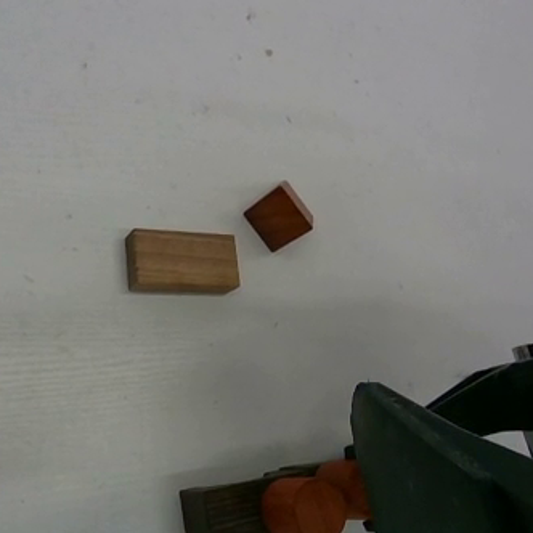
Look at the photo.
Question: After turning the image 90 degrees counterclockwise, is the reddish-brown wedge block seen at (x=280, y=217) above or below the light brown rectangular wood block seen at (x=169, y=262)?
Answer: above

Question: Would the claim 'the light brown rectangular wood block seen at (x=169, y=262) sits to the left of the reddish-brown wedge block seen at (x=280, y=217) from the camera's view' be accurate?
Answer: yes

